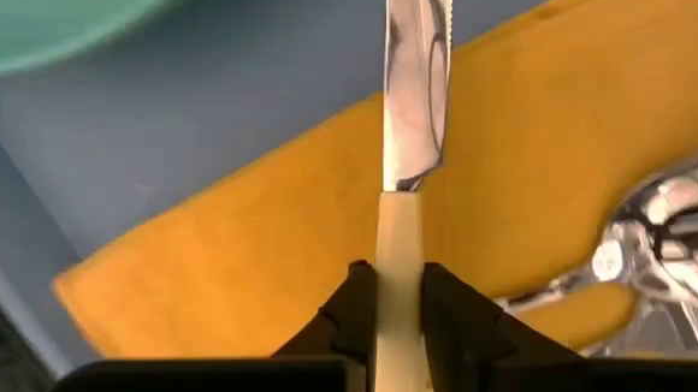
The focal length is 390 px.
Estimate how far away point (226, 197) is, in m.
0.12
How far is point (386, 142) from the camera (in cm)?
9.6
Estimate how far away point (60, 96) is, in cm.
13.3
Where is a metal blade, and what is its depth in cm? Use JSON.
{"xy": [419, 12], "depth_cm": 9.0}
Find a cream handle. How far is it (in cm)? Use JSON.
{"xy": [400, 379], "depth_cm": 10.0}
